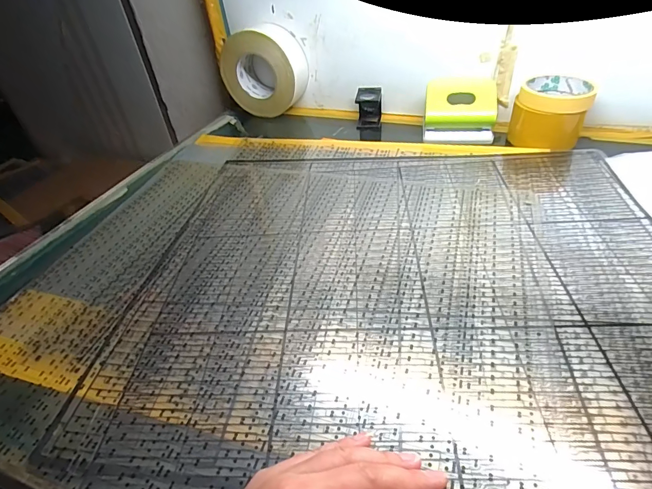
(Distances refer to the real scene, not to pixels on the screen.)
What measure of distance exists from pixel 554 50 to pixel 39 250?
2.473 ft

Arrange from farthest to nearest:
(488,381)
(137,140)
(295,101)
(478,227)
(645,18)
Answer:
(137,140) → (295,101) → (645,18) → (478,227) → (488,381)

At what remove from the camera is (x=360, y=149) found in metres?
0.584

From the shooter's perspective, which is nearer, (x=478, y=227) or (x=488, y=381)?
(x=488, y=381)

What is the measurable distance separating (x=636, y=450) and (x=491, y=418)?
0.083 m

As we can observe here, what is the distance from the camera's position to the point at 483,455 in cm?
24.5

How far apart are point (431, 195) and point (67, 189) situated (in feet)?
3.433

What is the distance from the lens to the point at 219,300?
370 mm

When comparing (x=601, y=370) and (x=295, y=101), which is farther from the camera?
(x=295, y=101)

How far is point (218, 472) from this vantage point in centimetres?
25.6

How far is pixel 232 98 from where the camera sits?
73.3 centimetres

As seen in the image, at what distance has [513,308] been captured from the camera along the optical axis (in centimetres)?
33.3

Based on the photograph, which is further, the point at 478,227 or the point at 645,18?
the point at 645,18

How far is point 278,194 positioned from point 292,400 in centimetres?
28.9

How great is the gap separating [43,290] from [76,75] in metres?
0.892

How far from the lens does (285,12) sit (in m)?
0.651

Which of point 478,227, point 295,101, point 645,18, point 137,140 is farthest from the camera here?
point 137,140

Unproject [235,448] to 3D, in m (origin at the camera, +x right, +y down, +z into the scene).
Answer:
(-0.061, 0.139, 0.266)

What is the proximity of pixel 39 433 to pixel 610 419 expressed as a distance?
1.315 ft

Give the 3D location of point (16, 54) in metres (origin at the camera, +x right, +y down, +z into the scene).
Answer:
(-0.856, -0.526, 1.081)

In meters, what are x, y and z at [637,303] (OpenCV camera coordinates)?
(0.260, 0.050, 0.326)

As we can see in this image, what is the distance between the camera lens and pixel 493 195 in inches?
18.25

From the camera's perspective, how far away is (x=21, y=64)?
1.092m
